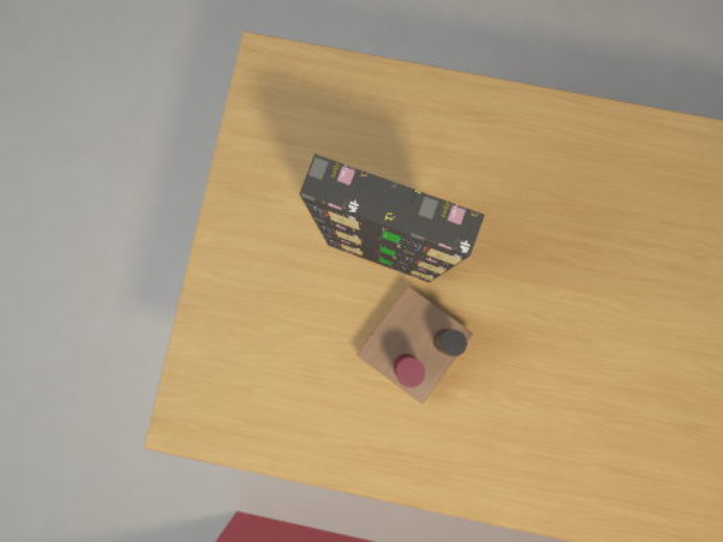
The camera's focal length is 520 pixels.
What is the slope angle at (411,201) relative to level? 0°
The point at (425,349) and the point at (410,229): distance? 233 millimetres
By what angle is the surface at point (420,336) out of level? 0°
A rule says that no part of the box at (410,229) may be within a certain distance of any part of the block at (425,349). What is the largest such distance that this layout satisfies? 14 millimetres
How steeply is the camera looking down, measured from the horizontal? 84°
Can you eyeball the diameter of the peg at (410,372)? 28 millimetres
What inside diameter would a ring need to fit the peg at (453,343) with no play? 25 millimetres
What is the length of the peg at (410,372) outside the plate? 63 millimetres
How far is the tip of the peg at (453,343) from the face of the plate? 61 millimetres
